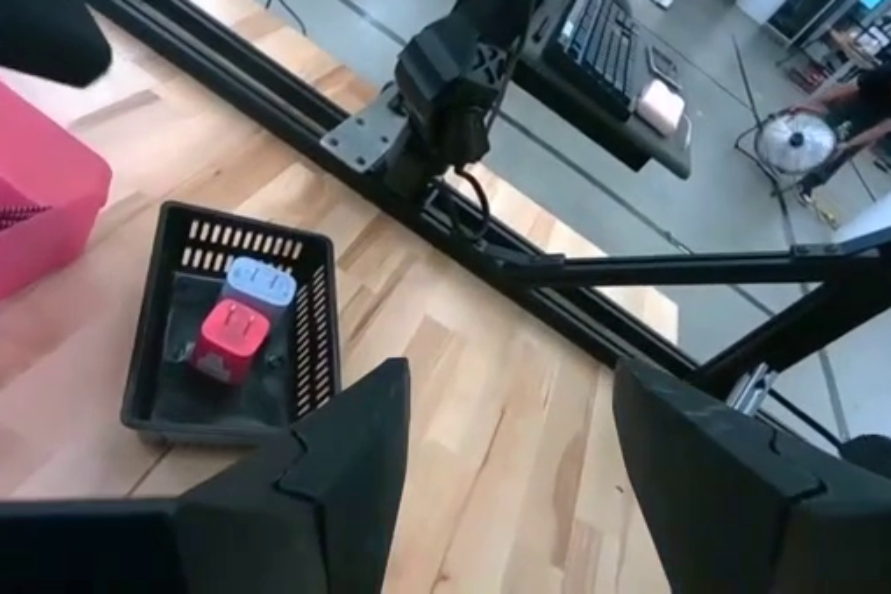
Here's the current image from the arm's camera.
Should a person facing the camera turn right to look at the black basket seen at [183, 409]?
(A) yes
(B) no
A
Suppose a sheet of paper hides the photo's left half. Would most of the small pink charger block seen at [234, 328] be hidden?
(A) yes
(B) no
A
If this image were projected onto a see-through screen, is the black basket seen at [183, 409] on the right or left for viewers on the projector's side?
(A) right
(B) left
B
